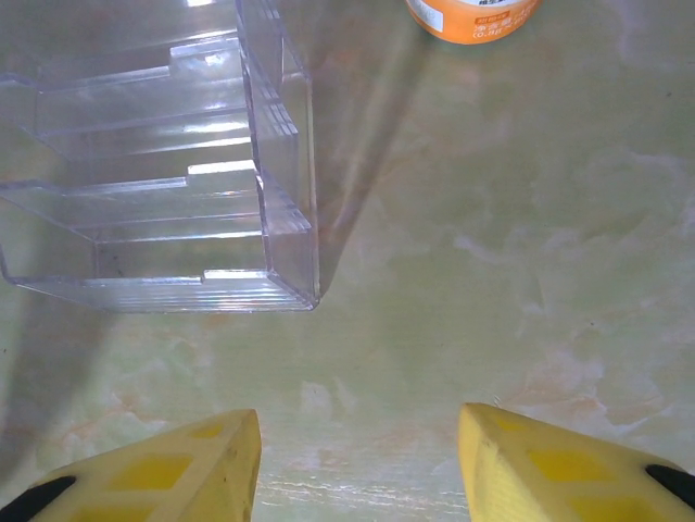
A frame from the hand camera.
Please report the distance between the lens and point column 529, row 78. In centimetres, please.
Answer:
I'd say 15.5 cm.
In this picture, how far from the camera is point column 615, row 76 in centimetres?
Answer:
The depth is 14.9 cm.
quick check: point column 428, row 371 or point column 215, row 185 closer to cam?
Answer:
Closer: point column 215, row 185
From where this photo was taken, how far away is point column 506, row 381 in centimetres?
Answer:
The depth is 16.1 cm.
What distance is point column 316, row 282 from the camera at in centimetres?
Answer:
Depth: 17.4 cm.
